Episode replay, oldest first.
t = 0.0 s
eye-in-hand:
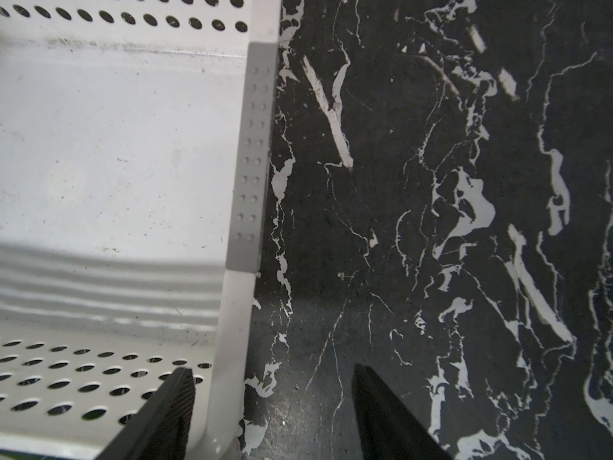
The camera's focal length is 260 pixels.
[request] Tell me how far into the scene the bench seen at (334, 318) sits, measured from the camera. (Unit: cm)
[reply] 17.2 cm.
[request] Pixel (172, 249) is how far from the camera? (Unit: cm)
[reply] 16.4 cm.
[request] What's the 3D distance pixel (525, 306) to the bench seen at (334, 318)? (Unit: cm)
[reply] 12.0 cm.
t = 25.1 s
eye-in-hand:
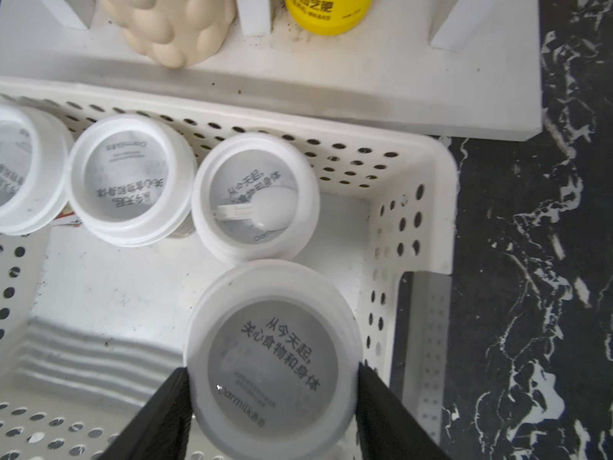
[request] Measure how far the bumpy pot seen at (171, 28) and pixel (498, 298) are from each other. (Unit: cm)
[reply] 30.9 cm.
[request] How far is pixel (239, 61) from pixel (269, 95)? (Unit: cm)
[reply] 3.9 cm.
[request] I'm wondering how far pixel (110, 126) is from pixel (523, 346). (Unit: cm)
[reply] 32.2 cm.
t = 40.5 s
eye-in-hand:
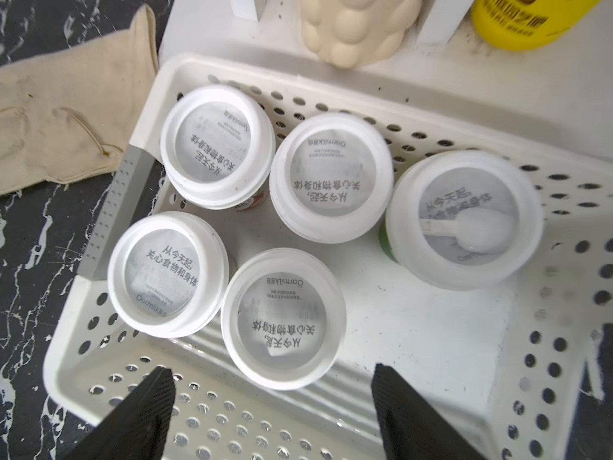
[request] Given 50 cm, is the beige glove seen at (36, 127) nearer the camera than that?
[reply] Yes.
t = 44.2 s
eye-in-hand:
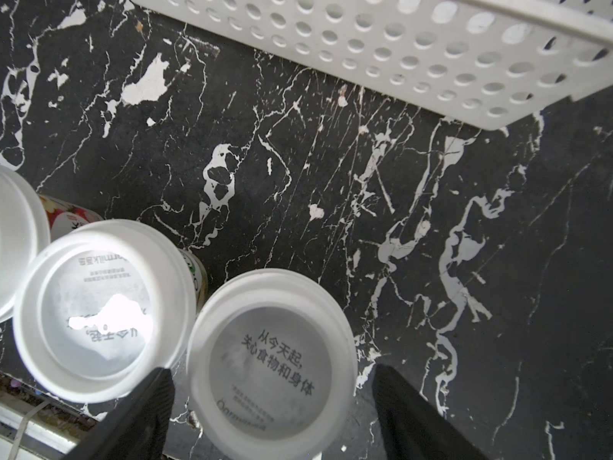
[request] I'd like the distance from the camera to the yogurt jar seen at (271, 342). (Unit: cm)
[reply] 11.0 cm.
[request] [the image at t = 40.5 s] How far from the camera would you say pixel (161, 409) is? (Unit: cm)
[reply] 8.0 cm.
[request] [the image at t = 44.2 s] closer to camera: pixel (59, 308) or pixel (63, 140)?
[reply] Pixel (59, 308).
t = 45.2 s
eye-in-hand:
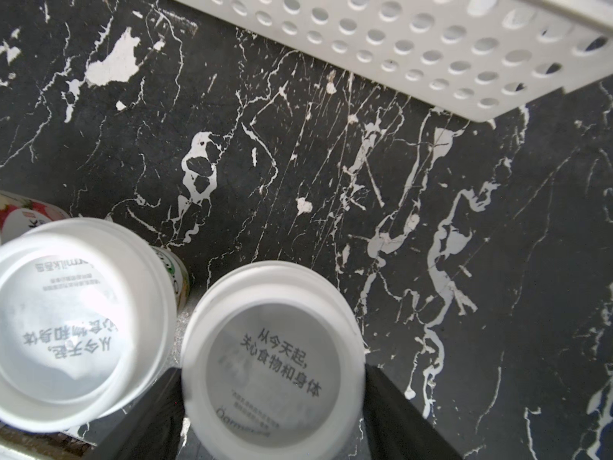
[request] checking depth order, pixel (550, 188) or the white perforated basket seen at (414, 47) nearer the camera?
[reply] The white perforated basket seen at (414, 47).
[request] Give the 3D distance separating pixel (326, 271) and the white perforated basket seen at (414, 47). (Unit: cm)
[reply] 12.2 cm.
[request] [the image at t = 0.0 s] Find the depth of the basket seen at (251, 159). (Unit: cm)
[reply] 11.4 cm.
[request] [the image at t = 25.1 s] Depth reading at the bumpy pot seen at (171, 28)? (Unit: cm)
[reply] 17.1 cm.
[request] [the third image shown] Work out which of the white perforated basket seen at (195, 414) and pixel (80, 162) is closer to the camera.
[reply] The white perforated basket seen at (195, 414).
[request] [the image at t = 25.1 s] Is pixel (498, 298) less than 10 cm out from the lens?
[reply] No.
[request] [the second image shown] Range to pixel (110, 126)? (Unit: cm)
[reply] 13.4 cm.
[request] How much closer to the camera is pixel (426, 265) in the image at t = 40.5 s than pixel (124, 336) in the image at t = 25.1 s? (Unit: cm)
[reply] 4.7 cm.
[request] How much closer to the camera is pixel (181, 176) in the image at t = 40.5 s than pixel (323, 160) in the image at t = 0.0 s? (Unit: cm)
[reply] 3.9 cm.
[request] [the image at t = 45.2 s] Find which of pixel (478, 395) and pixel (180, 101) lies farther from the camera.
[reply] Pixel (478, 395).
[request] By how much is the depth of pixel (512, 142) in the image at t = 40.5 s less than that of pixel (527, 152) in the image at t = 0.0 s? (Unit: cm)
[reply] 4.2 cm.
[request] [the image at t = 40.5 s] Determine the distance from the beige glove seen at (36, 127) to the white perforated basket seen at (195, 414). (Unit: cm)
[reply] 29.7 cm.
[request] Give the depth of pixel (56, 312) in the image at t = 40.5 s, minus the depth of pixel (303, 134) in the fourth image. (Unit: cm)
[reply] 3.1 cm.
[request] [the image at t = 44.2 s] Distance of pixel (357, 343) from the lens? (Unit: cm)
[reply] 17.8 cm.
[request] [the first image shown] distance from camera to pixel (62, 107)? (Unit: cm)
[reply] 16.5 cm.
